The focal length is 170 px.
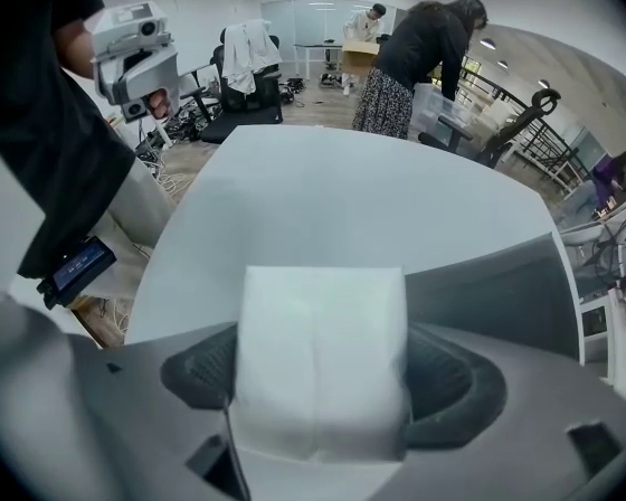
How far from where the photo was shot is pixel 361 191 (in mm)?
256

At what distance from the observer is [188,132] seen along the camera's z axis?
1.730 metres

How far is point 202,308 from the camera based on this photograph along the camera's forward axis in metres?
0.182

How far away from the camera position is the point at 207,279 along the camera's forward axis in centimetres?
19.7

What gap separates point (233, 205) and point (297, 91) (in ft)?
11.527

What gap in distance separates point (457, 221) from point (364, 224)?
178 mm

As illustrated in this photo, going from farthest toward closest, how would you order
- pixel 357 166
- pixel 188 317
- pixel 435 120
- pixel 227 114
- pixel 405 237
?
pixel 227 114, pixel 435 120, pixel 357 166, pixel 405 237, pixel 188 317

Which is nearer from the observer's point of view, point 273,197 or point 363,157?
point 273,197

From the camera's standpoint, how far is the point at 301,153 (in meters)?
0.297

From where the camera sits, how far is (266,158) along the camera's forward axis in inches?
11.53

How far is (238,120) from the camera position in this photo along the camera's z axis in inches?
38.71

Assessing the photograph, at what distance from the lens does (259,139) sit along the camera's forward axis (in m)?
0.323

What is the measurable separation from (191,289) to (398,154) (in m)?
0.436

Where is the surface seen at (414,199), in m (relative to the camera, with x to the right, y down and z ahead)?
(0.172, -0.086, 0.251)

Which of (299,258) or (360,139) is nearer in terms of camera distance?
(299,258)

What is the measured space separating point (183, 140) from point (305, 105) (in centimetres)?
185.2

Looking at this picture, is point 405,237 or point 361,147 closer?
point 405,237

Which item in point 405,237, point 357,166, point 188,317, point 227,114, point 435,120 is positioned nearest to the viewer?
point 188,317

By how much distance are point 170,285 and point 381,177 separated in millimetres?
374

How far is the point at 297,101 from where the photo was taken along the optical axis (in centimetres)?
212.3

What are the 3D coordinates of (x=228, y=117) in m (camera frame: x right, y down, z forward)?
(-0.665, -1.013, 1.012)

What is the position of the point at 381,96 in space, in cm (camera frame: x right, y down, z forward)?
(43.6, -98.9, 79.1)

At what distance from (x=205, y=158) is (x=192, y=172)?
240mm
